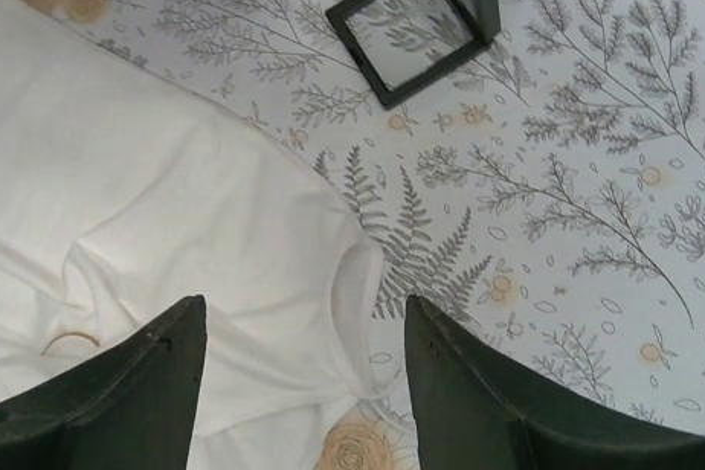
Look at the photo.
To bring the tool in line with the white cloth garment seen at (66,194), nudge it left.
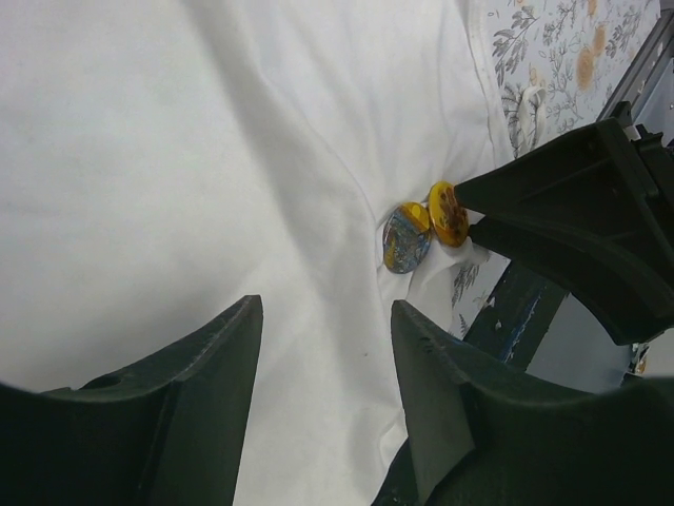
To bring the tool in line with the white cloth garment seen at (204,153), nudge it left.
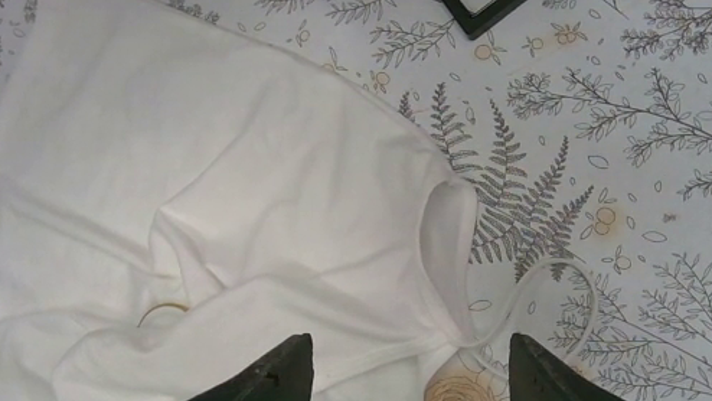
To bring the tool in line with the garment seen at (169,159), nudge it left.
